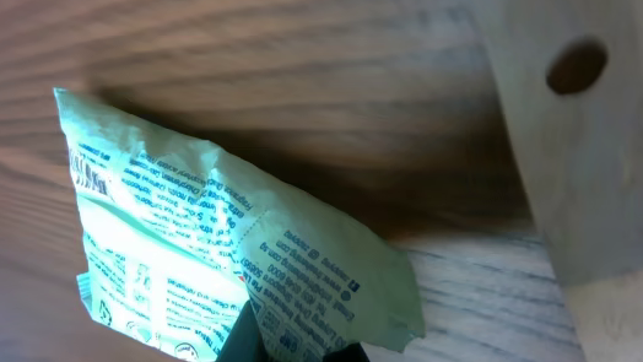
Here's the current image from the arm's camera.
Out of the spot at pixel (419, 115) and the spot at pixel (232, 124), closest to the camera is the spot at pixel (419, 115).
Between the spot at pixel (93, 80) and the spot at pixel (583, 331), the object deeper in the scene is the spot at pixel (93, 80).
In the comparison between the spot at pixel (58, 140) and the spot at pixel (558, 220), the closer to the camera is the spot at pixel (558, 220).
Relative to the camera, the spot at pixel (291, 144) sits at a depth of 0.10 m.
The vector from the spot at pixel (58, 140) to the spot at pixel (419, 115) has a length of 0.13 m.
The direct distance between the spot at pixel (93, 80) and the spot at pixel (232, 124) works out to 0.05 m.
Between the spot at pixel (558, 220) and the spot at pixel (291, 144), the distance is 0.06 m.
